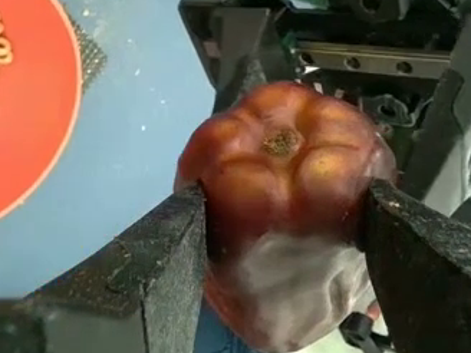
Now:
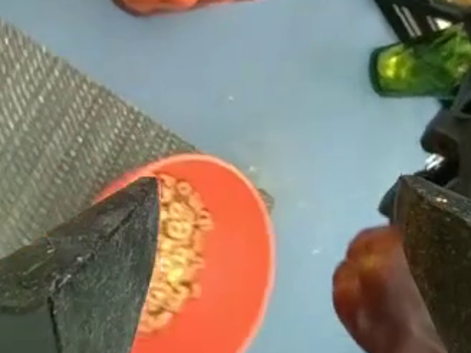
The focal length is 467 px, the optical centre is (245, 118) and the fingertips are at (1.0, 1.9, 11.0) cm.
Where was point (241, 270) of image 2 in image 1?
[36, 120]
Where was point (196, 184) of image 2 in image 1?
out of view
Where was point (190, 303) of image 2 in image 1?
out of view
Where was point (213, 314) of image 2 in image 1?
out of view
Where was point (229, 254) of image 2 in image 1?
[24, 99]
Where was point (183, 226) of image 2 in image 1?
out of view
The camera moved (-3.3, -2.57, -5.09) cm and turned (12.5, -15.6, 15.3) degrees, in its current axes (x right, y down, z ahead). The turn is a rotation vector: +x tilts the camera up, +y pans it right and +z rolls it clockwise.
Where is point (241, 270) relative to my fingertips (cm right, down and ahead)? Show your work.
In image 1: (36, 120)
Lens distortion: small
With the camera's turn undone = (36, 120) rotated by (-12.5, 15.6, -15.3) degrees = (190, 256)
Parallax in x = 190 − 241 = -51 px
Pixels from centre = 190 − 245 = -55 px
Depth = (focal length × move right − pixels from centre × move ahead) ÷ parallax = (467 × (-3.3) − (-55) × (-5.09)) ÷ (-51) = (-1541.1 − 279.95) ÷ (-51) = -1821.05 ÷ (-51) = 35.7 cm
Right of the camera = (x − centre x) × depth ÷ focal length = (241 − 245) × 35.7 ÷ 467 = -0.3 cm
Down from the camera = (y − centre y) × depth ÷ focal length = (270 − 118) × 35.7 ÷ 467 = 11.6 cm
Offset = (right, down, depth) − fingertips = (-0.3, 11.6, 35.7) − (1.0, 1.9, 11.0) = (-1.3, 9.7, 24.7) cm
Between the fingers? no
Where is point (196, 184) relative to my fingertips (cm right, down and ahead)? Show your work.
In image 1: out of view, so can't triangulate
Estimated depth ≈ 34.3 cm
Right of the camera = (x − centre x) × depth ÷ focal length = (196 − 245) × 34.3 ÷ 467 = -3.6 cm
Down from the camera = (y − centre y) × depth ÷ focal length = (184 − 118) × 34.3 ÷ 467 = 4.8 cm
Offset = (right, down, depth) − fingertips = (-3.6, 4.8, 34.3) − (1.0, 1.9, 11.0) = (-4.6, 2.9, 23.3) cm
Between the fingers? no
